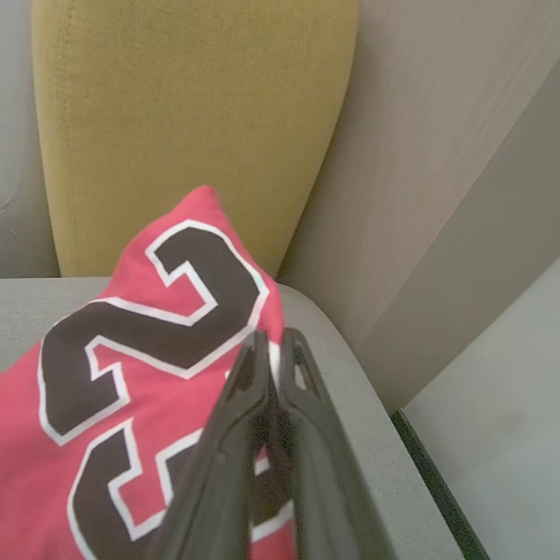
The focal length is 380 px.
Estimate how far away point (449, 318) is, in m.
0.465
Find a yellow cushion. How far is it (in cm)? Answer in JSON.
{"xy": [191, 88], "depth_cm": 33.9}
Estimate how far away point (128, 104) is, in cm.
33.6
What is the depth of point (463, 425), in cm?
56.8
